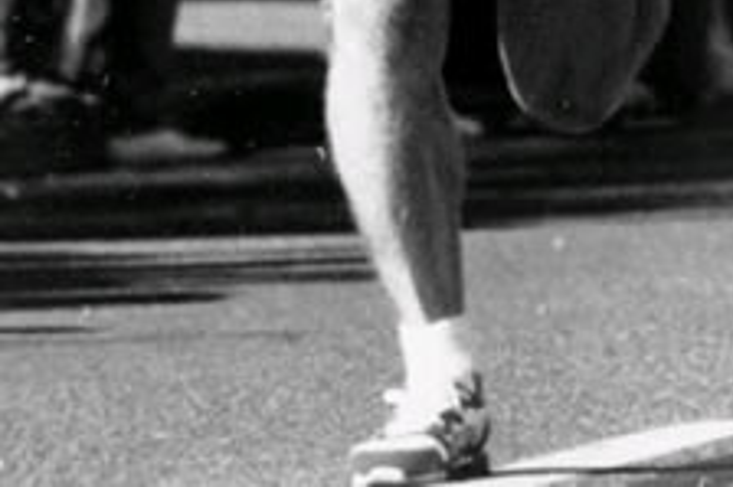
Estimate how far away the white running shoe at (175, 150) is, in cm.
1218.0
